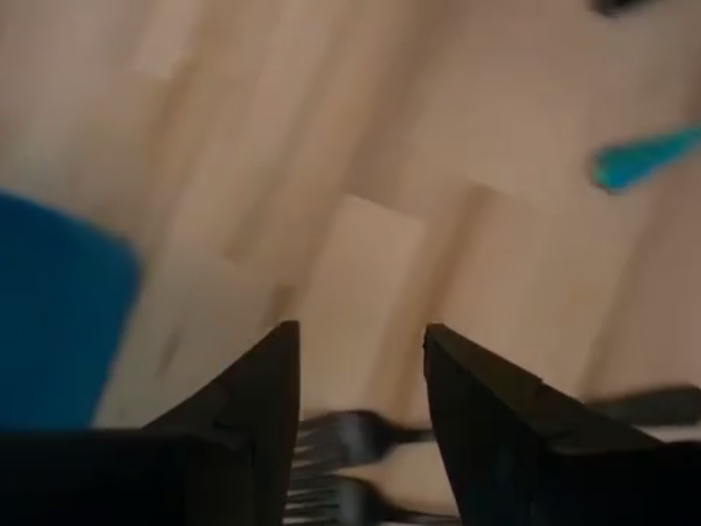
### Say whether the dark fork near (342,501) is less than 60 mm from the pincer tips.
no

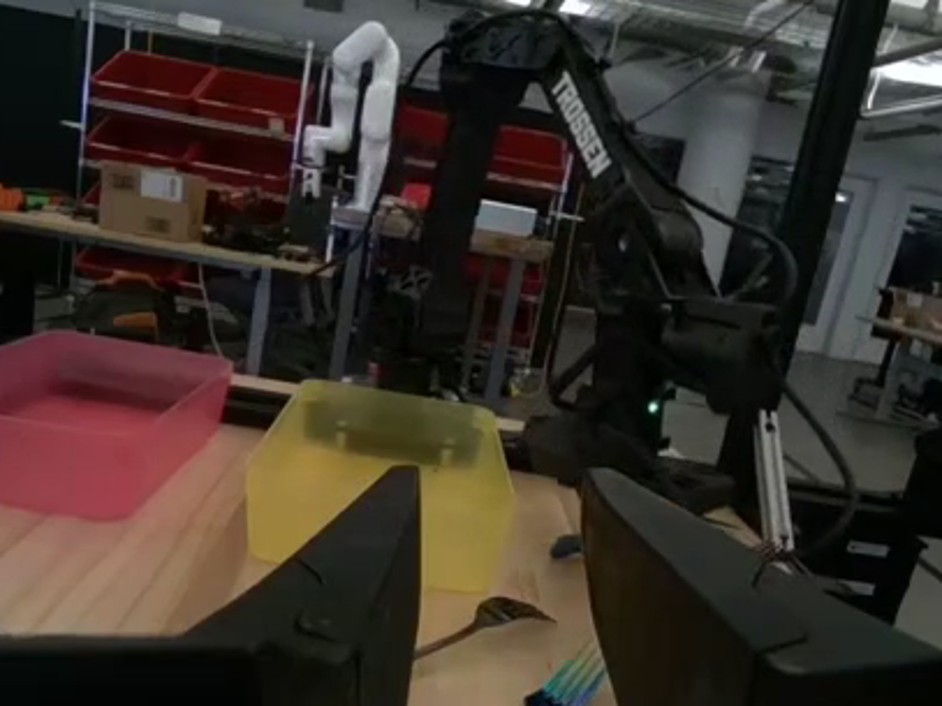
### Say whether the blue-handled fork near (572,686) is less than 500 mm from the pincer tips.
yes

